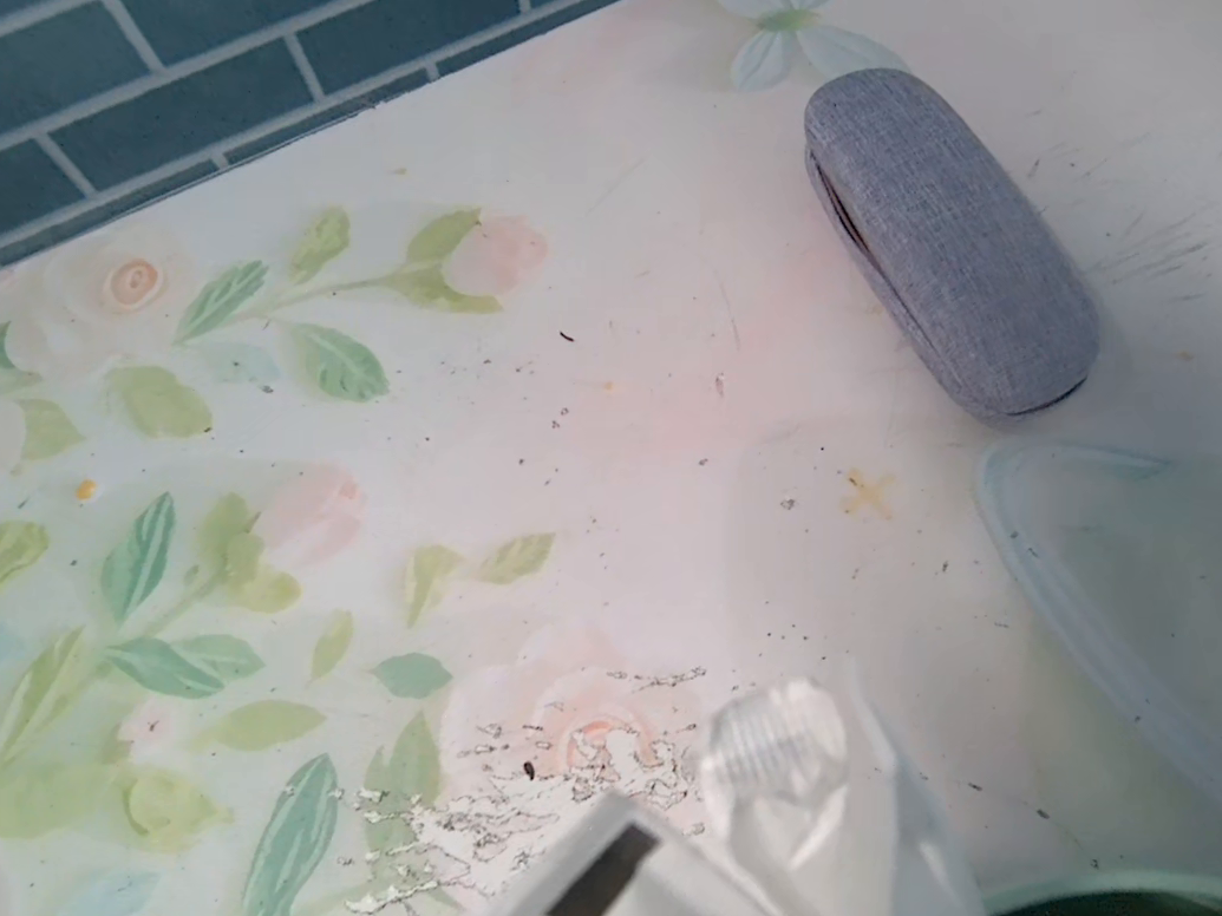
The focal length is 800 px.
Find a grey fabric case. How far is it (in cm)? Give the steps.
Location: (955, 249)
Edge pixels: (836, 79), (1058, 399)
Apparent span = sqrt((1058 - 836)^2 + (399 - 79)^2) = 389 px
Physical span: about 15.7 cm
Depth = focal length * physical span / apparent span = 800 * 15.7 / 389 = 32.3 cm
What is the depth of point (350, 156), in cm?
37.2
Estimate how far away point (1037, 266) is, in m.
0.296
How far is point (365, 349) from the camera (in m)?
0.333
